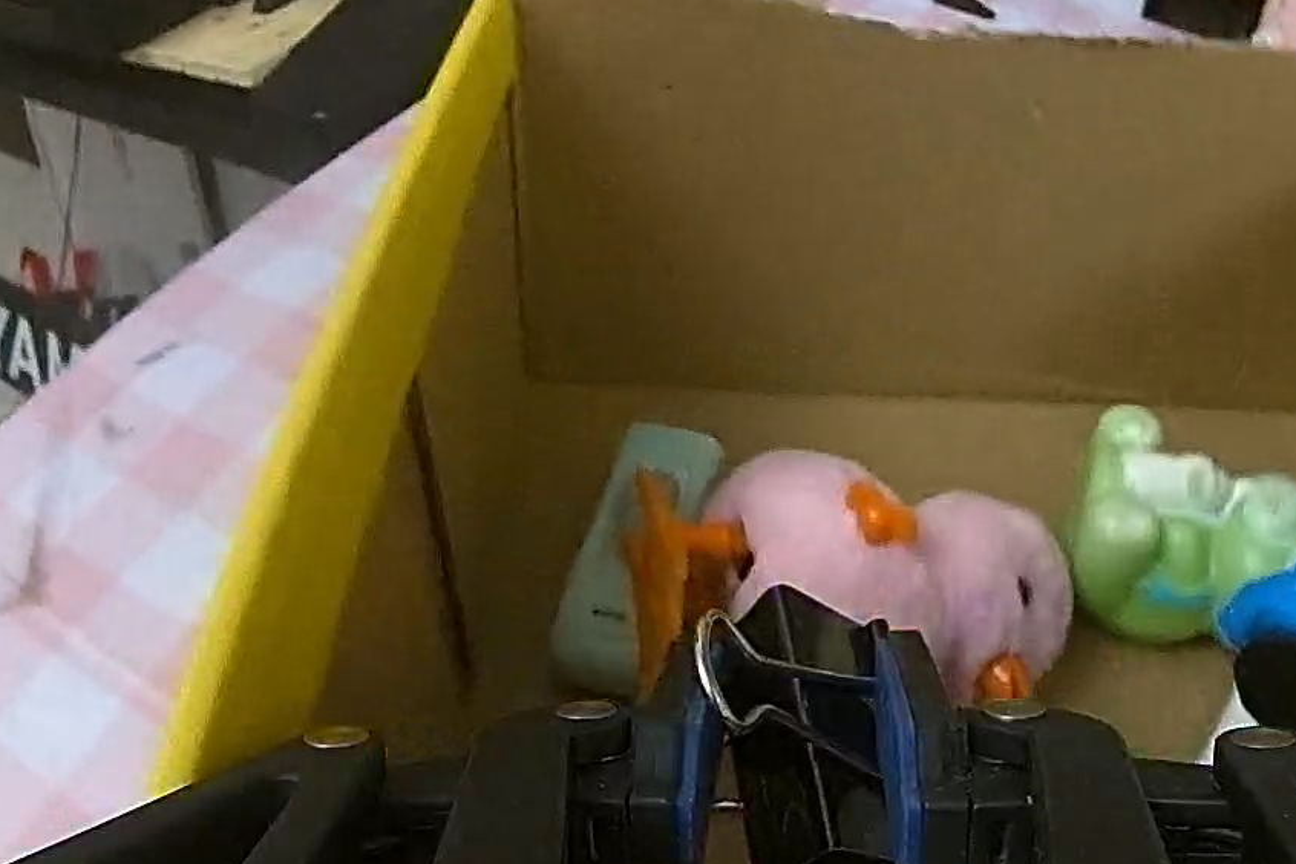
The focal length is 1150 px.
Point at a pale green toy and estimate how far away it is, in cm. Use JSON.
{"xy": [1166, 540], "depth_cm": 23.7}
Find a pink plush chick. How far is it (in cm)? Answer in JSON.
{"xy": [996, 559], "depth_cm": 21.9}
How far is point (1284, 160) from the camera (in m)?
0.263
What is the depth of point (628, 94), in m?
0.247
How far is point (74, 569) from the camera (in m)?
0.241
